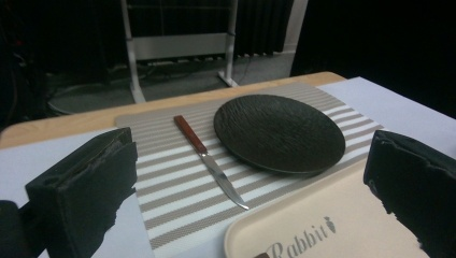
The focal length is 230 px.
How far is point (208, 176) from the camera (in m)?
0.307
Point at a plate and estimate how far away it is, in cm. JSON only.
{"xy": [279, 131], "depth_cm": 39.0}
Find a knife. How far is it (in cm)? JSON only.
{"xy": [209, 161], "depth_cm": 32.4}
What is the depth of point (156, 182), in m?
0.292
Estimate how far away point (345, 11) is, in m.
1.210
